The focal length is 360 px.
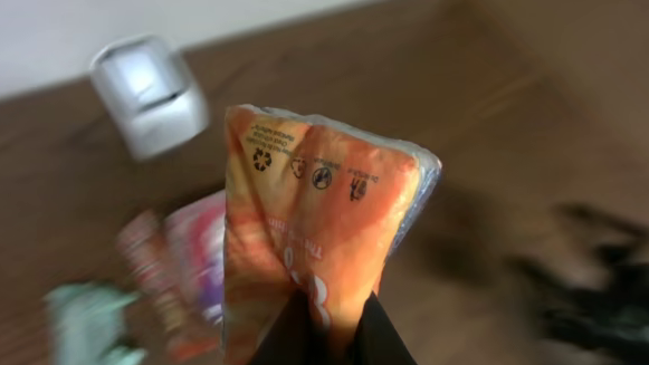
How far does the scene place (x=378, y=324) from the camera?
73 millimetres

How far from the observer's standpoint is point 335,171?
7.8cm

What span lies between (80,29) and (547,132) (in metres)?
0.73

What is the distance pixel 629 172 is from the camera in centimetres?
64.1

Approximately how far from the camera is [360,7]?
2.253ft

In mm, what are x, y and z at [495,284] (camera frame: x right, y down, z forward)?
(230, 137, 485)

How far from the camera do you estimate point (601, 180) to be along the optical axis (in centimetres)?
61.8

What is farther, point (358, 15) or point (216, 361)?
point (358, 15)

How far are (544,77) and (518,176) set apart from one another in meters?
0.27

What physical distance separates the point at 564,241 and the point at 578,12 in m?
0.43

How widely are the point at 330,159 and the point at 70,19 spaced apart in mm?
494

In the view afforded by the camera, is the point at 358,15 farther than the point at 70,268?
Yes

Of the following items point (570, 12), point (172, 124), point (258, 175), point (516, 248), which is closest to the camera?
point (258, 175)

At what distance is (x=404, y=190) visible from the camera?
7.1 centimetres

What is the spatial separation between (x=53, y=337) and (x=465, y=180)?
545 millimetres

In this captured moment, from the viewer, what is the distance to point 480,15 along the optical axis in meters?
0.77

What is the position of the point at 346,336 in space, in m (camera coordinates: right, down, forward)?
(0.005, 0.032, 0.076)

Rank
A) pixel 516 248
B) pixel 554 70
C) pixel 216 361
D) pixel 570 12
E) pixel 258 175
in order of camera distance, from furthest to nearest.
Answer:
pixel 554 70 > pixel 570 12 > pixel 516 248 > pixel 216 361 > pixel 258 175

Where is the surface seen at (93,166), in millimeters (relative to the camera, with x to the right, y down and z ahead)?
(-281, -19, 437)

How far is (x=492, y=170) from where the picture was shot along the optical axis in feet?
1.89

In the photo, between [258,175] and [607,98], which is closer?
[258,175]

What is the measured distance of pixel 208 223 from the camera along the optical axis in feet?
1.22

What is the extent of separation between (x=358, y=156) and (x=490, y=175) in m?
0.56
